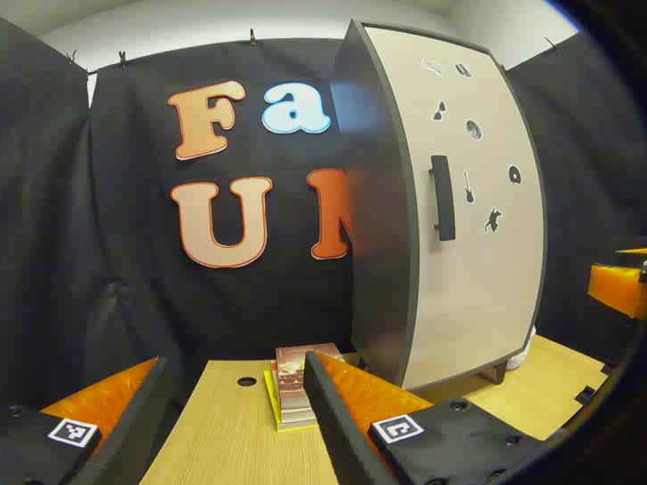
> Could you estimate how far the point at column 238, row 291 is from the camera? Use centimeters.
89.9 centimeters.
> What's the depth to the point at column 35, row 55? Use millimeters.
339 millimeters.
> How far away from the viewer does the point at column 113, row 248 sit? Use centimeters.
75.7 centimeters.
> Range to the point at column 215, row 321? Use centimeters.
90.1 centimeters.
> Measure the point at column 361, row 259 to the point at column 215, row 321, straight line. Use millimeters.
554 millimeters.
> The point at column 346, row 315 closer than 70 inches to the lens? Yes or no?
Yes.
